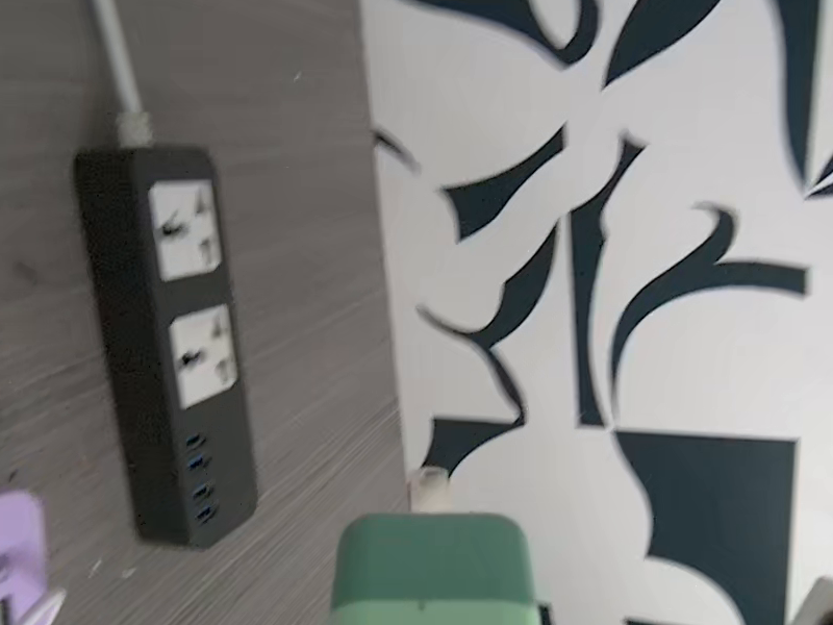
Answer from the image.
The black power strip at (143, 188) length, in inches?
6.2 inches.
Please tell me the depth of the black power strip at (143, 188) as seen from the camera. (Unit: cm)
26.8 centimeters.
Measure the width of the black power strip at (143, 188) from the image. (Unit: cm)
5.5 centimeters.
